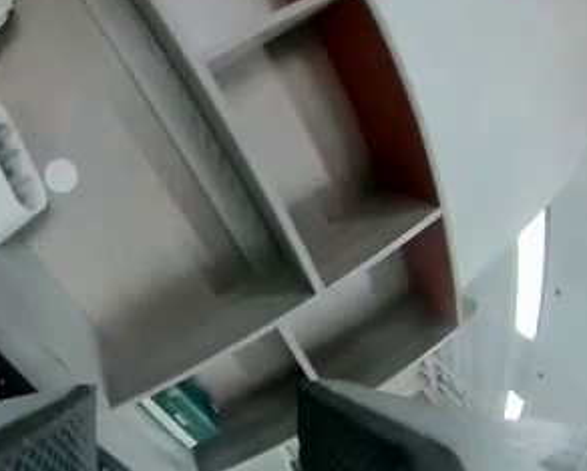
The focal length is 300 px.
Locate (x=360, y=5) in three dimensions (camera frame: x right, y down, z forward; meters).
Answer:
(0.094, -0.268, 0.322)

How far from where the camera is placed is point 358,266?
1.345 feet

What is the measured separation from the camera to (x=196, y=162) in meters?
0.40

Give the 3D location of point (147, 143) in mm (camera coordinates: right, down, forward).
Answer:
(-197, -132, 379)

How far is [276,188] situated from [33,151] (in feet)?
1.22

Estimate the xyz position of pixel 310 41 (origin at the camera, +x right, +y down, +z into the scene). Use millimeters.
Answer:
(39, -291, 427)

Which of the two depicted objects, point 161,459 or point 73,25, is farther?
point 161,459

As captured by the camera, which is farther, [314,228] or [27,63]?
[314,228]

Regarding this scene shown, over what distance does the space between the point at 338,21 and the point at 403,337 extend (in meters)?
0.54

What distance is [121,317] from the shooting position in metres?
0.43

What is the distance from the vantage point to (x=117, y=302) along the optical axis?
1.392ft

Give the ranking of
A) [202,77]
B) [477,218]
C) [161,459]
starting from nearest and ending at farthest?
[202,77]
[161,459]
[477,218]

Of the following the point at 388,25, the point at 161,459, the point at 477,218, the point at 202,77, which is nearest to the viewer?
the point at 202,77

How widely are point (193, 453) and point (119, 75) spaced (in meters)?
0.67

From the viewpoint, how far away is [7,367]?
0.671ft

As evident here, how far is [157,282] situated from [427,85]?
0.58 meters

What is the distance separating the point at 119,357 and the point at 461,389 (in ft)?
16.90

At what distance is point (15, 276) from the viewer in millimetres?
284

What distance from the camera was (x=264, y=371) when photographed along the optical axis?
57.9 cm

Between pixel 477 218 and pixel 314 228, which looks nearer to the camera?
pixel 314 228

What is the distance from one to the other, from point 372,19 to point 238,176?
264 mm

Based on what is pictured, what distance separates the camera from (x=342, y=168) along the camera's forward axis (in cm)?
51.1

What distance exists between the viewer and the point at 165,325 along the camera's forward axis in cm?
46.5
